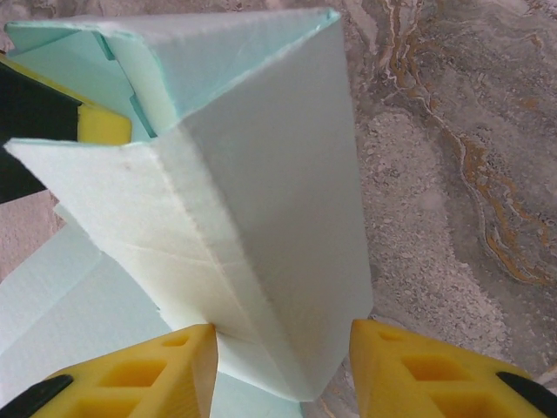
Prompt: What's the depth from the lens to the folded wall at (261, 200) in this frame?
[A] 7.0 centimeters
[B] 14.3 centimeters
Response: [A] 7.0 centimeters

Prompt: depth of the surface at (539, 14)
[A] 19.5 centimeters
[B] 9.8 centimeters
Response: [A] 19.5 centimeters

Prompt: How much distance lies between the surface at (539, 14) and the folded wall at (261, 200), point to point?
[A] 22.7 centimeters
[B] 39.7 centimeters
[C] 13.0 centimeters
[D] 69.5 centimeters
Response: [A] 22.7 centimeters

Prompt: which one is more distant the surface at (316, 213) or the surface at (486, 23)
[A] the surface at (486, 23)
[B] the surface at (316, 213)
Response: [A] the surface at (486, 23)

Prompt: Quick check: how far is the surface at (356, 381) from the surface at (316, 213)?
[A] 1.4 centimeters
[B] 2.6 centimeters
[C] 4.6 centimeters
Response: [C] 4.6 centimeters

